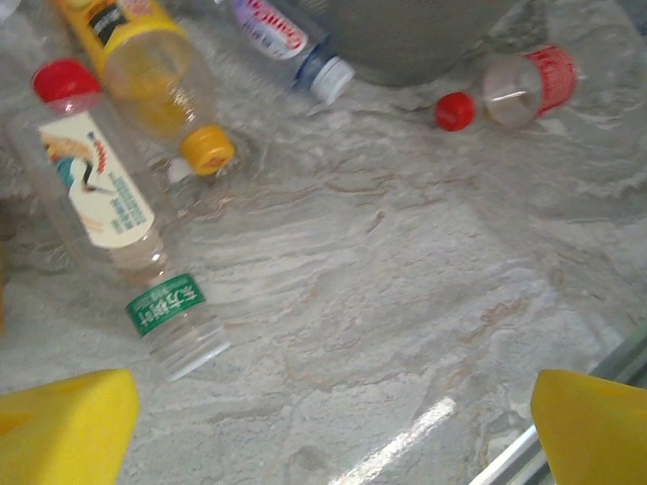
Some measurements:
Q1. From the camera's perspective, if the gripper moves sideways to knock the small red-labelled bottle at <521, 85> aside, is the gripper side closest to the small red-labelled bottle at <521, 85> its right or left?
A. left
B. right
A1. B

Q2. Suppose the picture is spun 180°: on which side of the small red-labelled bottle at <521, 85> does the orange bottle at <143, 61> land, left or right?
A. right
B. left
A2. A

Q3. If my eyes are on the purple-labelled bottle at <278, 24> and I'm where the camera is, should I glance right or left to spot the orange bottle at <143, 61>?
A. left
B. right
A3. A

